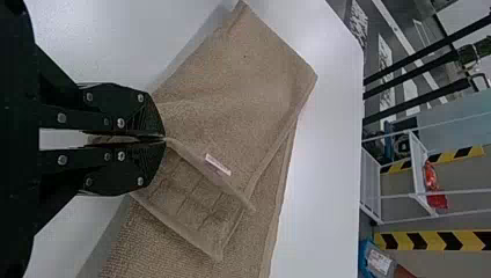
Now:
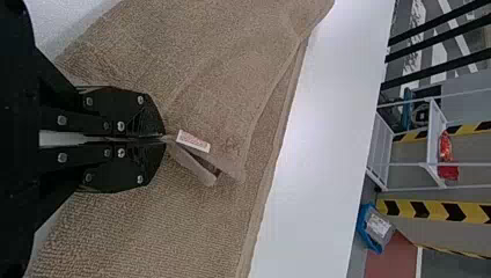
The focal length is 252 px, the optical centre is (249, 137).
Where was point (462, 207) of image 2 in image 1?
[457, 236]
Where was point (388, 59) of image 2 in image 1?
[365, 96]
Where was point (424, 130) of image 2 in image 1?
[408, 160]
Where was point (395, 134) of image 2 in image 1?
[382, 166]
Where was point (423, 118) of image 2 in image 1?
[405, 149]
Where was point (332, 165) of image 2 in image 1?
[329, 214]
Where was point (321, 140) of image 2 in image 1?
[316, 192]
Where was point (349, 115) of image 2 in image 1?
[337, 164]
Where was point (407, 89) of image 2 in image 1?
[386, 122]
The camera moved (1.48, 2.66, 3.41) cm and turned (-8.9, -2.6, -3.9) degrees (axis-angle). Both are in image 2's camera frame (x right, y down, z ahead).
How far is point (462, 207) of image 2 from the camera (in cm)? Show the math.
Match in image 1: (457, 236)
Lens distortion: small
Corrected for the turn = (457, 236) rotated by (8.9, 2.6, 3.9) degrees = (459, 210)
Parallax in x = 459 - 462 = -3 px, too small to triangulate
Depth by eye: about 158.1 cm
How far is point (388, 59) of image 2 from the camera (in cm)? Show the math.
Match in image 1: (365, 96)
Lens distortion: small
Corrected for the turn = (365, 96) rotated by (8.9, 2.6, 3.9) degrees = (388, 62)
Parallax in y = 62 - 59 = 3 px, too small to triangulate
Depth by eye: about 212.8 cm
